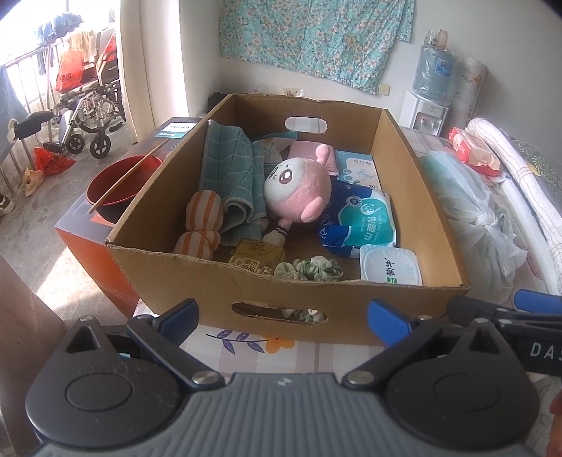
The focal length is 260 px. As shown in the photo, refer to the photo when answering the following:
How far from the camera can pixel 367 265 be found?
0.794ft

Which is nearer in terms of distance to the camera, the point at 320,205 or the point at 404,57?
the point at 320,205

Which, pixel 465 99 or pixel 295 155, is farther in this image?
pixel 465 99

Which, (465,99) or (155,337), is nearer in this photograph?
(155,337)

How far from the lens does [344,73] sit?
1534mm

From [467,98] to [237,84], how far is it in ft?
5.50

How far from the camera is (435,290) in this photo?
0.15m

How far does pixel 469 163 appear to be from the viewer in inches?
19.63

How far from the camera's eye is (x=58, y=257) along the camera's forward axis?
0.89 m

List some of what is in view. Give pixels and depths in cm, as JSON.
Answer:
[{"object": "box", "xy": [351, 311], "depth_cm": 18.6}]

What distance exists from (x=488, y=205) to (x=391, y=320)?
10.87 inches

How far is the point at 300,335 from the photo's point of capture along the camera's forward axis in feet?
0.78

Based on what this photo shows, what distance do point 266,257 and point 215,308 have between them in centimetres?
9.1

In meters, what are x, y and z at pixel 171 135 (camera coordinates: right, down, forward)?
(-0.304, -0.283, 0.622)

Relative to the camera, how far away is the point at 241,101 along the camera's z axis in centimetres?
42.6

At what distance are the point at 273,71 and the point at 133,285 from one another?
6.132ft

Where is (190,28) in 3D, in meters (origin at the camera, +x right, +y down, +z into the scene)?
(-0.537, -1.212, 1.061)

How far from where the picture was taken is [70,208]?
42.5cm
